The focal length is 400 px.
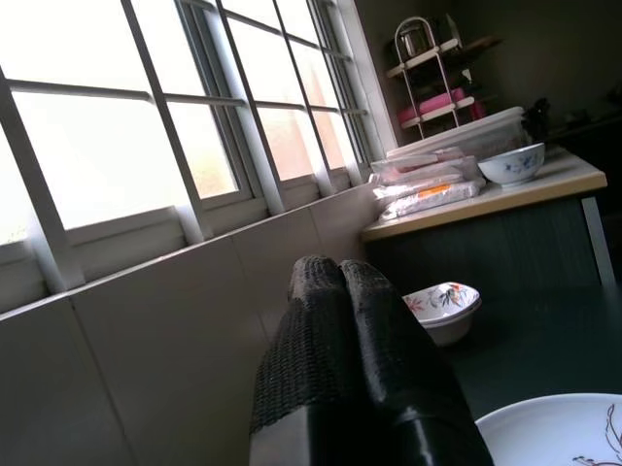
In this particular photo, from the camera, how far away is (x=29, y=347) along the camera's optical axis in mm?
264

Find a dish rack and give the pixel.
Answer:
(437, 82)

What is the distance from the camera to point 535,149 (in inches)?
26.43

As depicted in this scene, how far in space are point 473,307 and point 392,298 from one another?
0.49 meters

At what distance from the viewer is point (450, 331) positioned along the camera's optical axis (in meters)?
0.51

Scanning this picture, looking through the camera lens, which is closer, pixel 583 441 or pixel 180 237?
pixel 583 441

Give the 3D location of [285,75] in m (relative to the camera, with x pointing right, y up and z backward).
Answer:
(-0.064, 0.349, -0.859)

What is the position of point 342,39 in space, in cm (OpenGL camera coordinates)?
(8.0, 55.1, -110.3)

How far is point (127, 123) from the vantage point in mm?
496

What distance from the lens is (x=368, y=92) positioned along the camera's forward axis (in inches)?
43.12

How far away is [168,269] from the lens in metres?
0.37

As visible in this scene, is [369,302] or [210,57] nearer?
[369,302]

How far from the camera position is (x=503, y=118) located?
839mm

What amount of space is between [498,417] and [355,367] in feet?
1.01

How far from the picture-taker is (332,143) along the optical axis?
0.96 m

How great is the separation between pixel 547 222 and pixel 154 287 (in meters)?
0.58

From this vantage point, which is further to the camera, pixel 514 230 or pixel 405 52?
pixel 405 52
